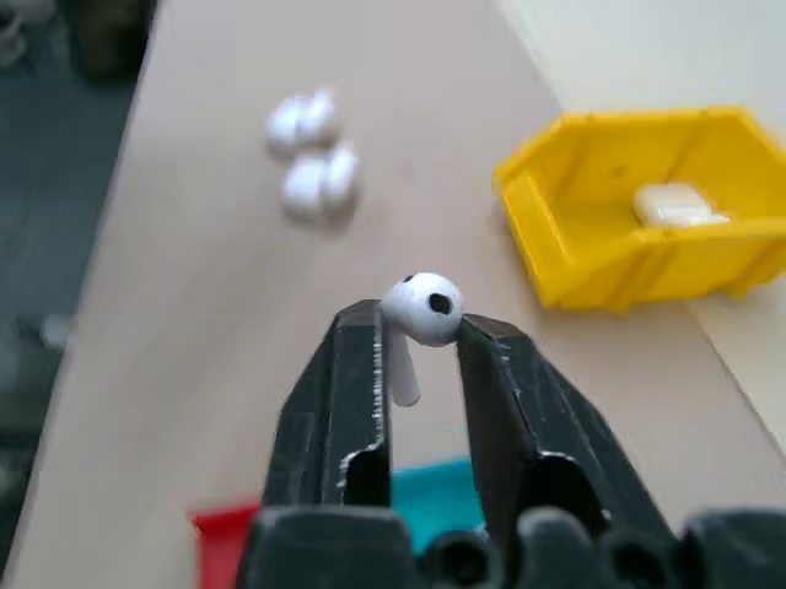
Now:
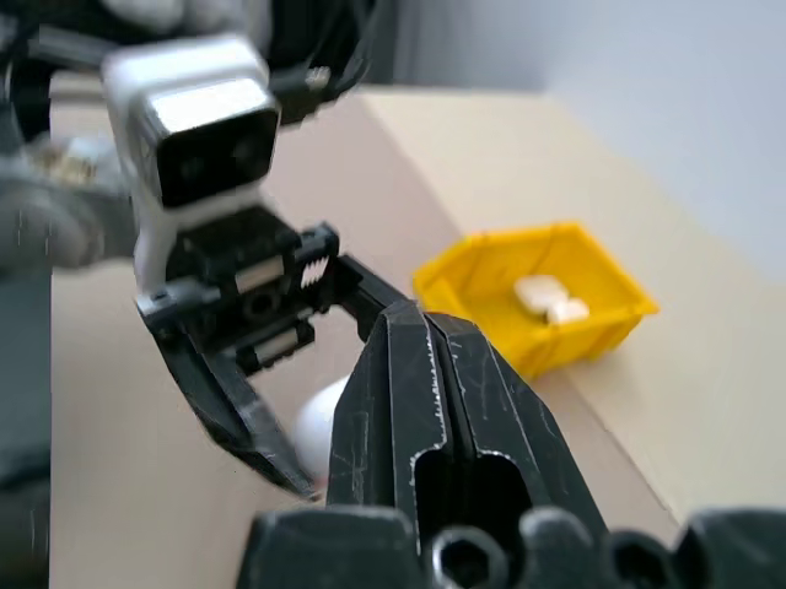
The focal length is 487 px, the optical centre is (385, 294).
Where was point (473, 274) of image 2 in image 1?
[575, 169]
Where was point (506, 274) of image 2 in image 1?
[626, 175]
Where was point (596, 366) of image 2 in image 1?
[743, 308]
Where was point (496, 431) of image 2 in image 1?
on the gripper
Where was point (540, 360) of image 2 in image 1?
[647, 279]
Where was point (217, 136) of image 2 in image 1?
moved
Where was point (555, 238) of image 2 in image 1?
[705, 128]
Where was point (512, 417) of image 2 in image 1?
on the gripper
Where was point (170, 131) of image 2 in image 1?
out of view
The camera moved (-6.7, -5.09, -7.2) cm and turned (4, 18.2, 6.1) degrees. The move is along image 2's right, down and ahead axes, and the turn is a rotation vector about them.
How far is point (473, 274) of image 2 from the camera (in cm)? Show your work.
Same point in image 1: (575, 169)
Lens distortion: small
Without the rotation = (575, 169) rotated by (-4, -18.2, -6.1) degrees = (399, 202)
Disparity in x = 399 - 473 = -74 px
Pixels from centre = 399 - 385 = 14 px
Depth = (focal length * move right - pixels from centre * move ahead) / disparity = (487 * (-6.7) - 14 * (-7.2)) / (-74) = (-3262.9 - (-100.8)) / (-74) = -3162.1 / (-74) = 42.7 cm
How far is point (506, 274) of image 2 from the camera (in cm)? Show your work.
Same point in image 1: (626, 175)
Lens distortion: small
Without the rotation = (626, 175) rotated by (-4, -18.2, -6.1) degrees = (442, 205)
Disparity in y = 205 - 274 = -69 px
Pixels from centre = 205 - 294 = -89 px
Depth = (focal length * move down - pixels from centre * move ahead) / disparity = (487 * (-5.09) - (-89) * (-7.2)) / (-69) = (-2478.83 - 640.8) / (-69) = -3119.63 / (-69) = 45.2 cm
